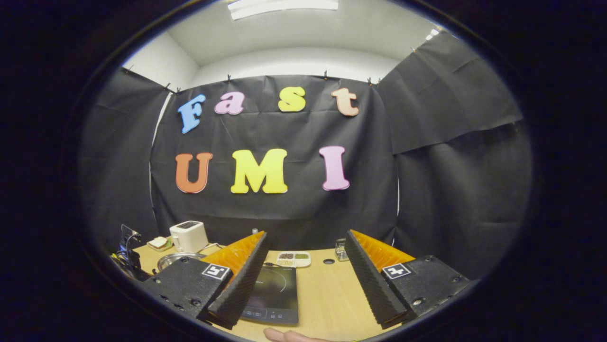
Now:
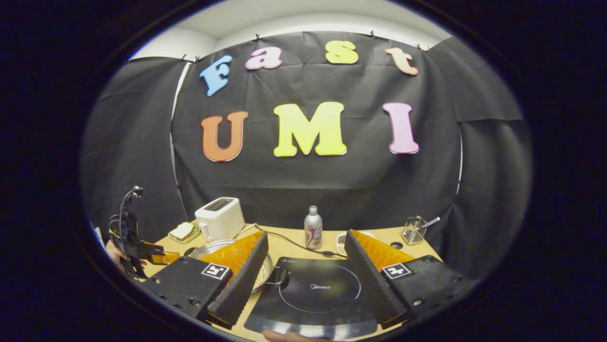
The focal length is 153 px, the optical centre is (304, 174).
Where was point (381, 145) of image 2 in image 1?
[316, 184]
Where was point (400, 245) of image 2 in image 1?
[332, 261]
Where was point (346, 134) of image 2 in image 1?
[287, 176]
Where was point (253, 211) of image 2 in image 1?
[214, 233]
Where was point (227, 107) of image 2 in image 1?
[197, 146]
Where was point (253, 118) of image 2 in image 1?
[216, 159]
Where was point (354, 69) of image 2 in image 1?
[299, 116]
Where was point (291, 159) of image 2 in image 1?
[244, 195]
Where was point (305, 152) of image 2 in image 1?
[255, 190]
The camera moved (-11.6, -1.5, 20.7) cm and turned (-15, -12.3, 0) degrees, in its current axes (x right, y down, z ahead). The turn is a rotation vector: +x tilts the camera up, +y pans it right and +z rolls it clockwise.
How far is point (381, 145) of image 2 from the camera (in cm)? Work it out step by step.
In image 1: (316, 184)
Lens distortion: too large to triangulate
Depth ≈ 69.2 cm
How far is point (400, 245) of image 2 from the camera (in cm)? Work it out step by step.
In image 1: (332, 261)
Lens distortion: too large to triangulate
Depth ≈ 46.1 cm
